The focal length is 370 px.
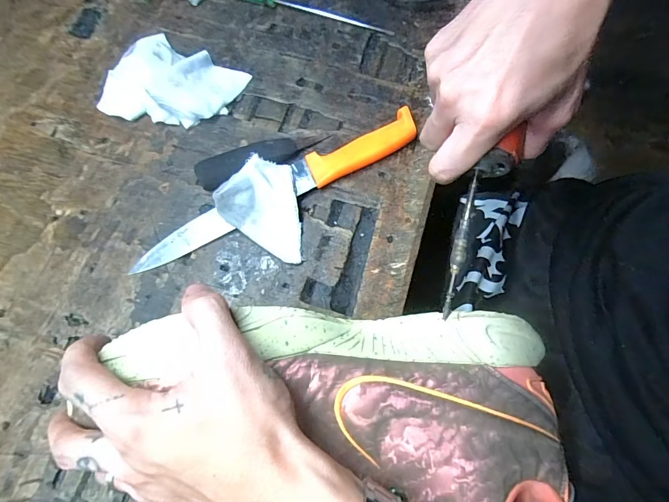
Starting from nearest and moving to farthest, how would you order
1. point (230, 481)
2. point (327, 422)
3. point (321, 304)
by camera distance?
point (230, 481), point (327, 422), point (321, 304)

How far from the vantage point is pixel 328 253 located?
1.097 ft

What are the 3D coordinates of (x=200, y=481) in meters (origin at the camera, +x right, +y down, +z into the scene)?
(-0.061, 0.105, 0.168)

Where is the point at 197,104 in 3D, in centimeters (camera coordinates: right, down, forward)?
(-13.7, -14.7, 36.9)

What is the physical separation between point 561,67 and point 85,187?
1.312ft

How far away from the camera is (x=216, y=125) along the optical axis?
379 mm

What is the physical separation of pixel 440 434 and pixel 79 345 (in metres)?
0.20

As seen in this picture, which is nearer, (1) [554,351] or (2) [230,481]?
(2) [230,481]

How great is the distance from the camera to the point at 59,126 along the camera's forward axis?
15.02 inches

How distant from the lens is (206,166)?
34.3 cm

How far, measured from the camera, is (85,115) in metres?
0.39

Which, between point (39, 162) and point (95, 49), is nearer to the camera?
point (39, 162)

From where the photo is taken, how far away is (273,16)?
0.43 meters

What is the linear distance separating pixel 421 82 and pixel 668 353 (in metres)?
0.32

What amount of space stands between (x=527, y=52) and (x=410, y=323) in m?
0.16

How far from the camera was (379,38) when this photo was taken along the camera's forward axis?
415 millimetres

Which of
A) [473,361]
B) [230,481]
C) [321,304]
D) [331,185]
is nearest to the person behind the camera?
[230,481]

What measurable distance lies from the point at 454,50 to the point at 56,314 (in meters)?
0.37

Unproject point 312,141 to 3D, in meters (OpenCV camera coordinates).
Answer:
(-0.022, -0.110, 0.370)

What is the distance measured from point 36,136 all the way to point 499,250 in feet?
1.65

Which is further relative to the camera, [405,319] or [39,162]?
[39,162]

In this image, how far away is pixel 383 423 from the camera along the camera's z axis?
0.660 feet

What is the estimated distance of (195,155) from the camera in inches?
14.53
